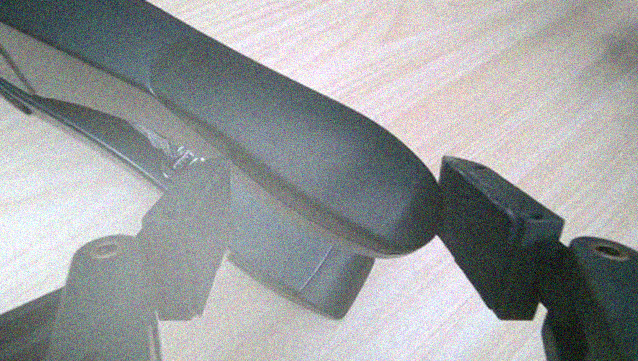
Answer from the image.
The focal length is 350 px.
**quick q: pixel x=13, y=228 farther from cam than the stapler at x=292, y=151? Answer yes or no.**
yes

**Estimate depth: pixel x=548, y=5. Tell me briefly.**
Approximately 312mm.

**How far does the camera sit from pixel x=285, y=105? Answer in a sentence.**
I'd estimate 101mm.

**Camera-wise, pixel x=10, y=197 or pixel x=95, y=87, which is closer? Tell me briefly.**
Closer: pixel x=95, y=87

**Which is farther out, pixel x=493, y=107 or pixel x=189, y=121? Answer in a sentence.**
It's pixel x=493, y=107.

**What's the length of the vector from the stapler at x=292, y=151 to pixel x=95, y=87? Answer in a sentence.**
The distance is about 76mm.

